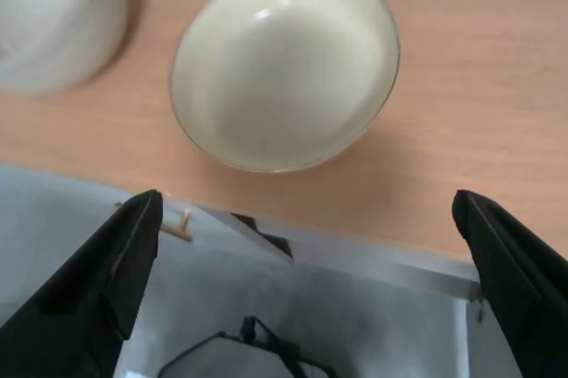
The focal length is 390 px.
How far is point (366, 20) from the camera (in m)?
0.26
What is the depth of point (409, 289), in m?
0.91
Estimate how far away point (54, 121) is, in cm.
31.9
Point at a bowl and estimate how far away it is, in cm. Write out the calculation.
Position in the image: (287, 62)
Endpoints: (171, 84), (392, 84)
Span in the image = 392 - 171 = 221 px
True span ~ 14.7 cm
Distance from the camera = focal length * true span / span in the image = 390 * 14.7 / 221 = 25.9 cm
